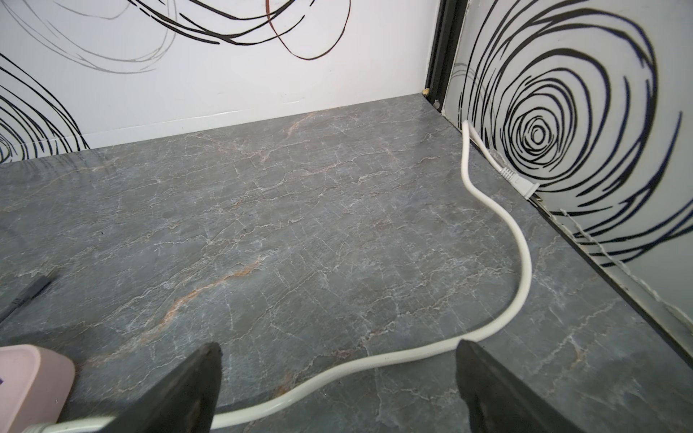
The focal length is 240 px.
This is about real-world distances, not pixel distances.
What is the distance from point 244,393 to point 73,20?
48.4cm

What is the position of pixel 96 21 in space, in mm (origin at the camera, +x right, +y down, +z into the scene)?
(-326, -244, 325)

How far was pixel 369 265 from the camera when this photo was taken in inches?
8.37

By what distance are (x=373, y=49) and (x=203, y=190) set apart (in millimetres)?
337

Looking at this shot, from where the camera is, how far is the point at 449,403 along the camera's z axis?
0.482 ft

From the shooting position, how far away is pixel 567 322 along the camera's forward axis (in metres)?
0.172

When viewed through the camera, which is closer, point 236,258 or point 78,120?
point 236,258

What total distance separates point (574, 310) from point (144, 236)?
0.386m

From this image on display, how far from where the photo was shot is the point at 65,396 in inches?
6.47

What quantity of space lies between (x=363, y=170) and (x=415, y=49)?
10.34 inches

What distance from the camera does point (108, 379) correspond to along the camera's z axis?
0.556 feet

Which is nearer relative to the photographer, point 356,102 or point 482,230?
point 482,230

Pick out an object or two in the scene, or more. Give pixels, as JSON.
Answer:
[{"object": "white cord", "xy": [526, 263]}]

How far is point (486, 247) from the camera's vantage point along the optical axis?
8.46 inches

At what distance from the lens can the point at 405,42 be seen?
404 millimetres

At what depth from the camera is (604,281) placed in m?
0.190

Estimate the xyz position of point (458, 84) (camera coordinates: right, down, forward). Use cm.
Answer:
(20.4, -20.9, 41.3)
